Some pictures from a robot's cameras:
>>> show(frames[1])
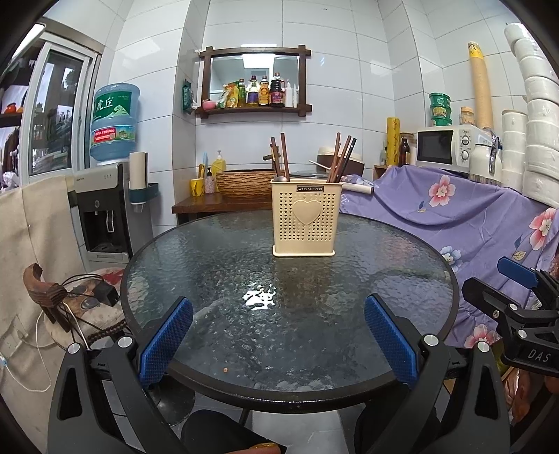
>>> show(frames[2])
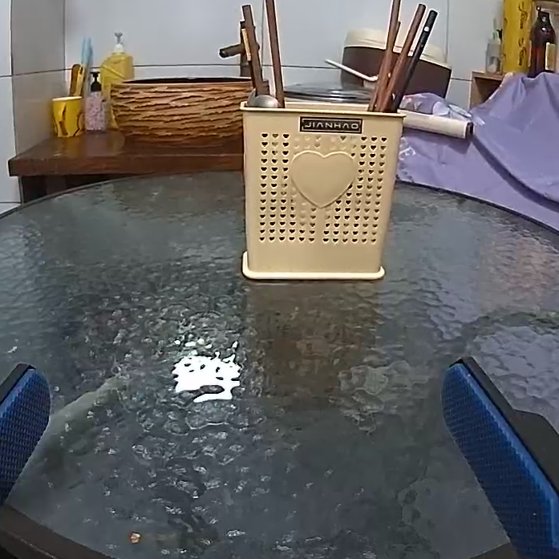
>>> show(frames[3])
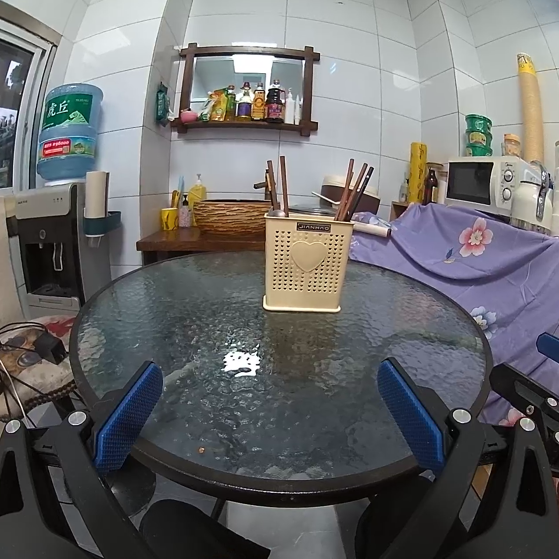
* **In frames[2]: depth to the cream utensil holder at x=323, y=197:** 16.7 inches
